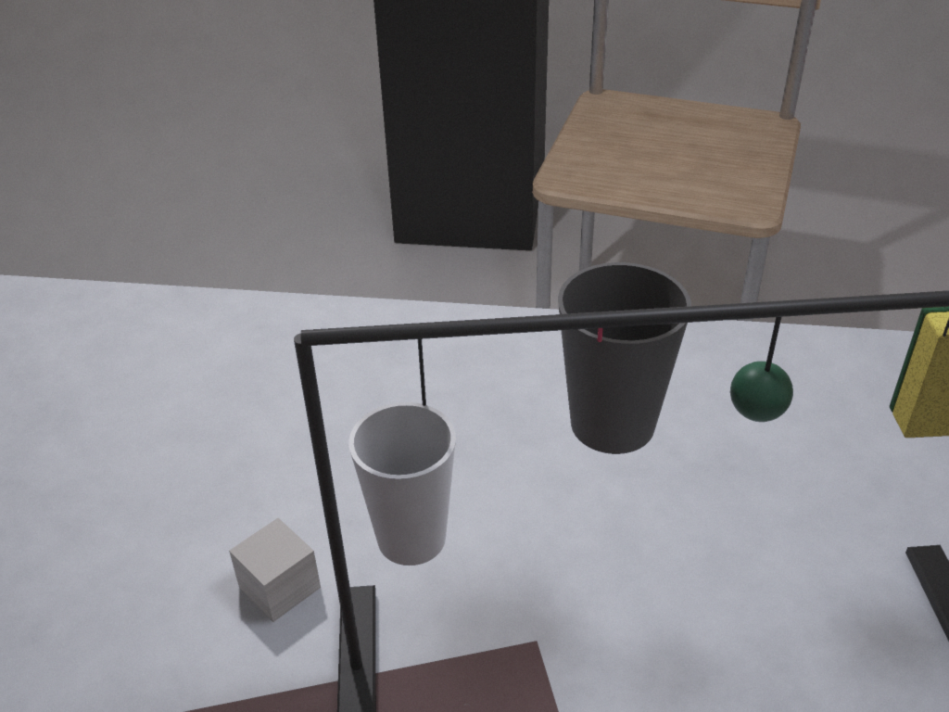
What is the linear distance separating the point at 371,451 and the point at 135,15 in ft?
11.125

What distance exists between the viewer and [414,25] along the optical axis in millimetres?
2153

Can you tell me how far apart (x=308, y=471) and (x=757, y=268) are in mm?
1045

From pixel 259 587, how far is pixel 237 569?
0.037 meters

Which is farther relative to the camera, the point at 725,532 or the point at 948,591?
the point at 725,532

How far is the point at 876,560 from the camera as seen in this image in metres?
0.932

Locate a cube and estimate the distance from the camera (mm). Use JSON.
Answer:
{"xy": [275, 569], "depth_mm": 873}

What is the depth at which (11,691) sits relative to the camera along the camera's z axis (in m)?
0.849

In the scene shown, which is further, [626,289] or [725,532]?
[725,532]

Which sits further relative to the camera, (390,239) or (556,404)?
(390,239)

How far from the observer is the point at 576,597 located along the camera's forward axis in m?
0.908

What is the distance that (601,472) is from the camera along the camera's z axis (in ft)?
3.344

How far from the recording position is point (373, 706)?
2.680 ft

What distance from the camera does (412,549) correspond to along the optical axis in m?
0.669

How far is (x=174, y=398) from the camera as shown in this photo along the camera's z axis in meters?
1.113

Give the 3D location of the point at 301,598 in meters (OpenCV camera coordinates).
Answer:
(-0.151, 0.212, 0.908)

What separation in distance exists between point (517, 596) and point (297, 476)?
0.258m

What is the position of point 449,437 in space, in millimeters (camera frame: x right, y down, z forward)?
(-16, 51, 647)

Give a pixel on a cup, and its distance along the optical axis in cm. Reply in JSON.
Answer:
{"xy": [615, 369], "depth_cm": 65.1}
